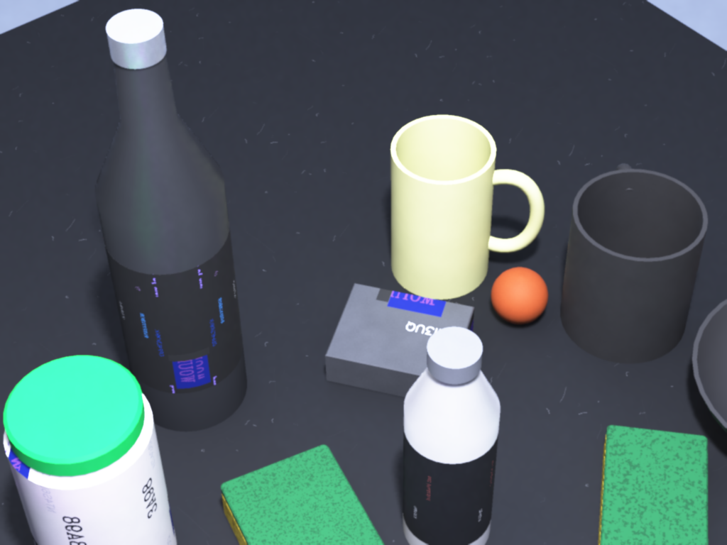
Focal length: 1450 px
Q: Can you measure the bottle at (450, 445) to the ball at (519, 295)?
A: My estimate is 21.5 cm.
Q: I'd like the distance from the camera to the ball at (519, 295).
A: Its depth is about 99.3 cm.
Q: How much distance separates the camera from the box at (387, 338)?
A: The box at (387, 338) sits about 97.8 cm away.
Q: Say the depth of the mug at (449, 211).
A: Somewhere near 97.7 cm.
Q: Depth of the bottle at (450, 445) from the viewer?
A: It's about 80.2 cm away.
Q: Could you check which is nearer to the camera, the spot at (495, 186) or the spot at (151, 208)?
A: That would be the spot at (151, 208).
Q: Which has more distance from the camera: the spot at (417, 39) or the spot at (454, 397)?
A: The spot at (417, 39) is the more distant one.
